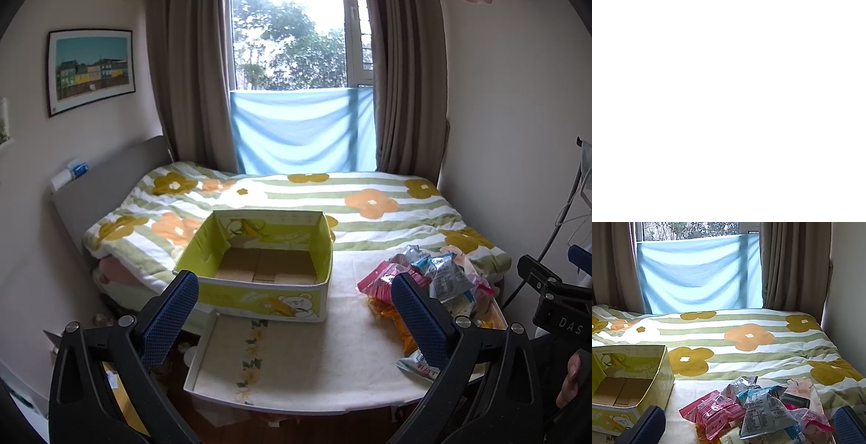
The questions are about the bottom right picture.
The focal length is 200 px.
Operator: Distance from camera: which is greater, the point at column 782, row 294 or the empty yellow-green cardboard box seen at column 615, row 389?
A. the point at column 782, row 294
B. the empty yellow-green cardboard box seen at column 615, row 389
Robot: A
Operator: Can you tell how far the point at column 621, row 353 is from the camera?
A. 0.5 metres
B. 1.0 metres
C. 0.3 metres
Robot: A
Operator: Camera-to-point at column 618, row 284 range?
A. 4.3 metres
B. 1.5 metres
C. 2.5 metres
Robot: B
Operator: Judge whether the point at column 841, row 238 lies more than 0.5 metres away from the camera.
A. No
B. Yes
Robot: B
